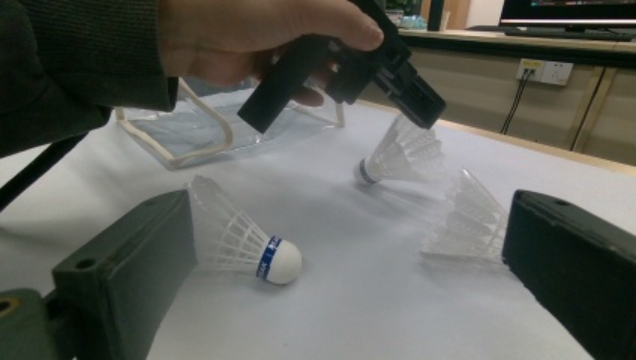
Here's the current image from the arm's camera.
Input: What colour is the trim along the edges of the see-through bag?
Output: The trim is cream.
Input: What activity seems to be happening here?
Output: Someone seems to be using grippers to handle shuttlecocks on a table.
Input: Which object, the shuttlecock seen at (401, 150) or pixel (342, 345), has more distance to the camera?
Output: the shuttlecock seen at (401, 150)
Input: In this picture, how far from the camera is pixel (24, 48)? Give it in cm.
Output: 15.9 cm
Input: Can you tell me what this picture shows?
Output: A hand holding a black device reaches over a white table with three shuttlecocks and a clear bag on it, while two dark gripper jaws extend in from the sides.
